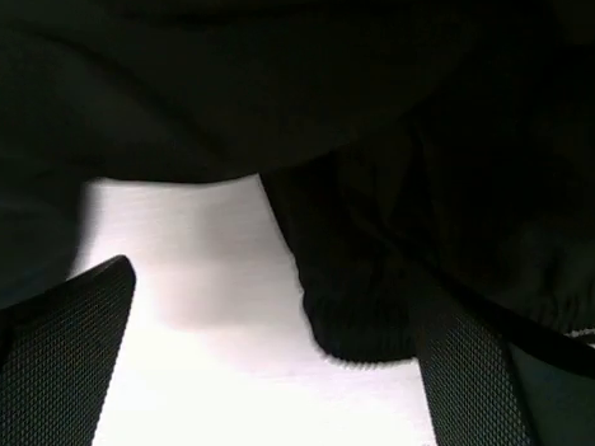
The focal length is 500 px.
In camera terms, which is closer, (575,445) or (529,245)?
(575,445)

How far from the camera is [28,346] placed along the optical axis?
90 millimetres

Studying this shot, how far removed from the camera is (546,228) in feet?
0.533

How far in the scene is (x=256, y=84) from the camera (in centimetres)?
14.4

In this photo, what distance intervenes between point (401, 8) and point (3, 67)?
0.122 meters

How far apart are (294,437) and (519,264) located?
14.5 centimetres

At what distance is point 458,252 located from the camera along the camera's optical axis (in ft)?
0.546

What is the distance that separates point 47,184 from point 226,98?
0.075 m

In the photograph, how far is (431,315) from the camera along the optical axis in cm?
12.7

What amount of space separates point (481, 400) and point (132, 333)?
15.9cm

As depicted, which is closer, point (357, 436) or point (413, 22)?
point (413, 22)

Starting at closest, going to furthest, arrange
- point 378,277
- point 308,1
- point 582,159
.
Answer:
point 308,1
point 582,159
point 378,277

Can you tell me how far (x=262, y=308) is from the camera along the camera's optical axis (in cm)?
20.3

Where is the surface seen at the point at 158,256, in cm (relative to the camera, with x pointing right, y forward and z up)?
(-5.3, 19.1, -1.3)

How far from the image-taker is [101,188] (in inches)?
6.91

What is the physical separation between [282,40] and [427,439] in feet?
0.664

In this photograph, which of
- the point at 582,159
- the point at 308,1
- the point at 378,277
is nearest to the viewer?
the point at 308,1

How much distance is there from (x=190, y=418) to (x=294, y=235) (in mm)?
126

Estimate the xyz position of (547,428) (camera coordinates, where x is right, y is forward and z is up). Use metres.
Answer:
(0.035, 0.071, -0.029)

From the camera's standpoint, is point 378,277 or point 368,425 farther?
point 368,425

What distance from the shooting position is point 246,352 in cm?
21.7

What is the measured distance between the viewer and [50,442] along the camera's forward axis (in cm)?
9.9

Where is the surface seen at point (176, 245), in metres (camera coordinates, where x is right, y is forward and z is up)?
(-0.046, 0.188, -0.009)
